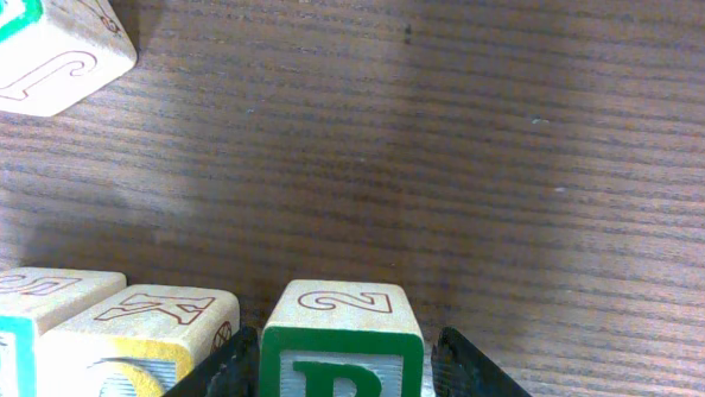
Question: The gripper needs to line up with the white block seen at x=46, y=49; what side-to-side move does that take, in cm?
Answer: Left 5.5 centimetres

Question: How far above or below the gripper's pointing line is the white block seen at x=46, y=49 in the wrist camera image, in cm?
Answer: Up 6.8 centimetres

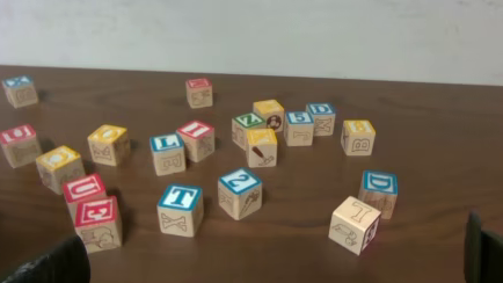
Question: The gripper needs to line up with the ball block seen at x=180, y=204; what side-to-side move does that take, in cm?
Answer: Left 7.7 centimetres

